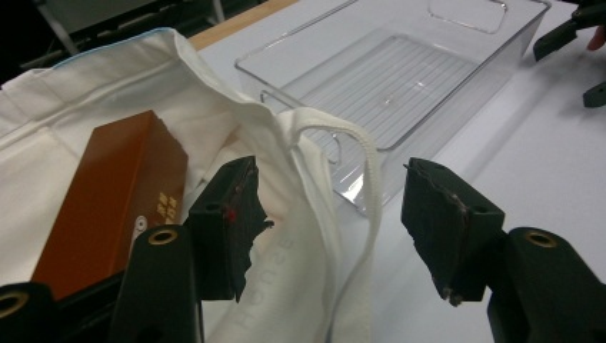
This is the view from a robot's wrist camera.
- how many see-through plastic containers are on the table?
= just one
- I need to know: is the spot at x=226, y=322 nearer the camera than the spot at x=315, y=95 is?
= Yes
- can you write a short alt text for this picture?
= a gripper reaches over a white cloth bag holding a brown box, with a clear plastic bin on the table behind it.
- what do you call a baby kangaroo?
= a joey
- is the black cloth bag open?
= it's open, but it's white, not black
